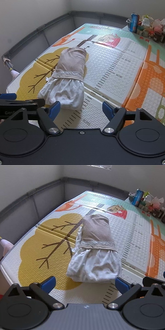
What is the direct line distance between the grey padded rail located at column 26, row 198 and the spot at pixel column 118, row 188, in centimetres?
Around 133.7 cm, point to point.
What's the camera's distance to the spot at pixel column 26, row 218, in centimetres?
It's 120.9 cm away.
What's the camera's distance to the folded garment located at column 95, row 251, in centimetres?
About 27.6 cm from the camera.
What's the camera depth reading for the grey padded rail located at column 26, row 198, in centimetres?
Maybe 101.6 cm.
